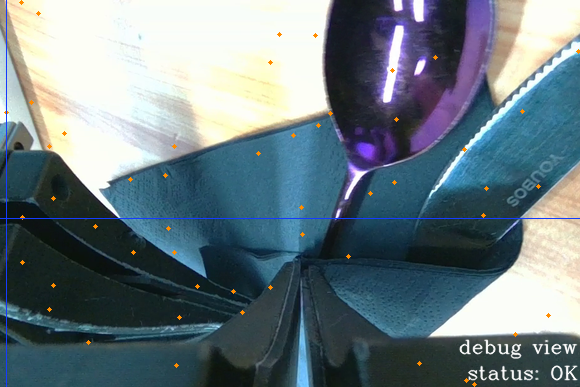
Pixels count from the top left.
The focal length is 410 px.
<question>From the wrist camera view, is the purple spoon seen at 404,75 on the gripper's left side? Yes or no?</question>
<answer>no</answer>
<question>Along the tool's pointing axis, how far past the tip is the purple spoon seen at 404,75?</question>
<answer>0.5 centimetres</answer>
